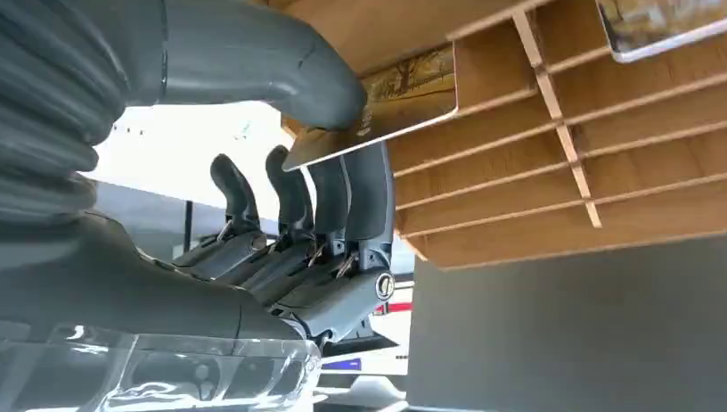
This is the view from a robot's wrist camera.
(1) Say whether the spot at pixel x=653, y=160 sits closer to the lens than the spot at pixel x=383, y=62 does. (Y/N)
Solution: N
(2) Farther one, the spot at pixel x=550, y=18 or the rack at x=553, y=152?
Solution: The rack at x=553, y=152
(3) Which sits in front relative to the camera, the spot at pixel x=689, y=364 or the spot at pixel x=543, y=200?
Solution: The spot at pixel x=543, y=200
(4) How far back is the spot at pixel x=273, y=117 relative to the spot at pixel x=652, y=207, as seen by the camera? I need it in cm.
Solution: Roughly 9.7 cm
